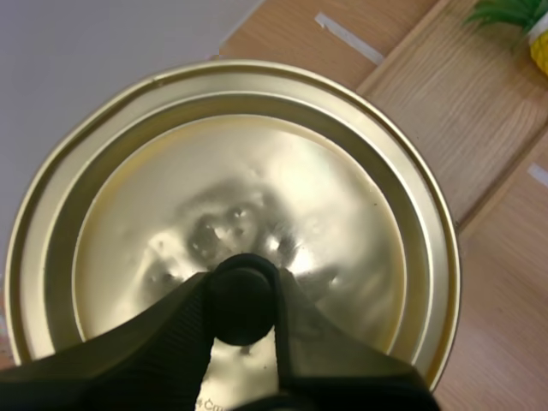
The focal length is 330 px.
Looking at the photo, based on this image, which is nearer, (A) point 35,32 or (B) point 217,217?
(B) point 217,217

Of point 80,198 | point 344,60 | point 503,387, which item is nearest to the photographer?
point 80,198

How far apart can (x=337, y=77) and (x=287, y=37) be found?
0.232 ft

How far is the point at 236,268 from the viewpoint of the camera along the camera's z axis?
0.385 ft

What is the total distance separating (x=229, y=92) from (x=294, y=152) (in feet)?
0.11

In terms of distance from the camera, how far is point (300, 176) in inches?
5.38

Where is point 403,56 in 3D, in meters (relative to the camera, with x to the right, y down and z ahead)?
(0.122, -0.146, 0.327)

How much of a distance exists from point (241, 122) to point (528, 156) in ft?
0.91

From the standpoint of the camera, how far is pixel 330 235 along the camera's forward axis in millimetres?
138

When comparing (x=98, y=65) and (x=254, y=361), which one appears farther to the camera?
(x=98, y=65)

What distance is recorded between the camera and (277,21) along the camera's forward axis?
354 mm

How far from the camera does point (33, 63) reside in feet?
1.19

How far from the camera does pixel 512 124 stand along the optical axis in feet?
1.01

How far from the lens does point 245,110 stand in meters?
0.13

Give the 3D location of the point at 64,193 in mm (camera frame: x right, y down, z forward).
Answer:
(-81, -4, 123)

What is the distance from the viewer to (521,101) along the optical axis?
12.25 inches

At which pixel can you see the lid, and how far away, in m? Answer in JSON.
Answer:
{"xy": [257, 197], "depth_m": 0.136}

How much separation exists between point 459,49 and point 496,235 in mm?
184
